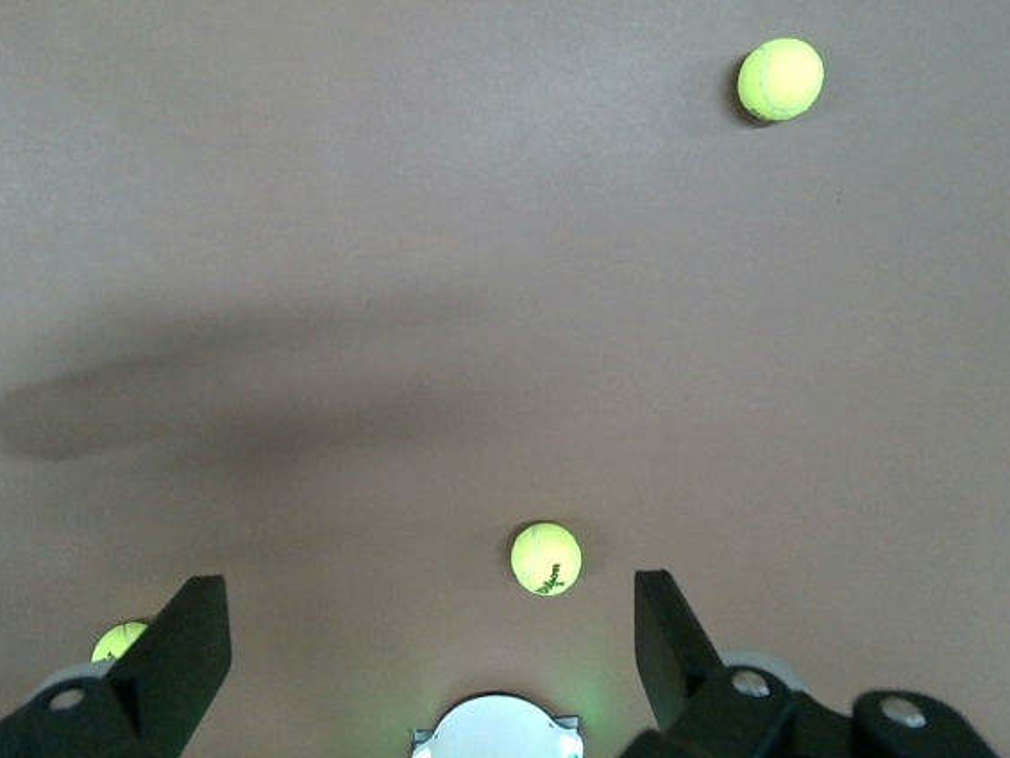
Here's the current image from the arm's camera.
<question>Edge to edge, how wide is the tennis ball at pixel [782, 74]?</question>
<answer>Approx. 6.5 cm</answer>
<question>Report the depth value at the tennis ball at pixel [782, 74].</question>
<answer>Approx. 55.8 cm</answer>
